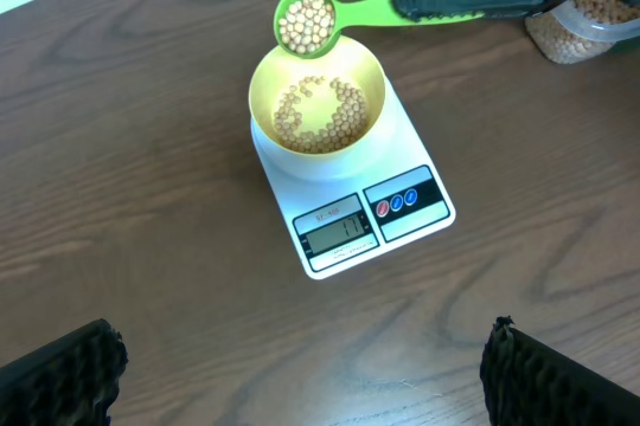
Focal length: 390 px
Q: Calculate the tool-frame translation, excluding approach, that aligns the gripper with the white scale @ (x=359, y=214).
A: Right by 5.0 centimetres; down by 9.0 centimetres
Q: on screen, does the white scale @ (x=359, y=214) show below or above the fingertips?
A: Above
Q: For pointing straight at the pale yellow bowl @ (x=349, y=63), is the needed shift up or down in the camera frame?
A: Up
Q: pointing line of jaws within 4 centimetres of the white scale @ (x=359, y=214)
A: Nope
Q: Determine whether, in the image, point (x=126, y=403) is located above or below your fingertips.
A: Below
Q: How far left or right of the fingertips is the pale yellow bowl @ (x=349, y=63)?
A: Right by 3.9 centimetres
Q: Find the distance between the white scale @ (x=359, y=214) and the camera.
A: 36.4 centimetres
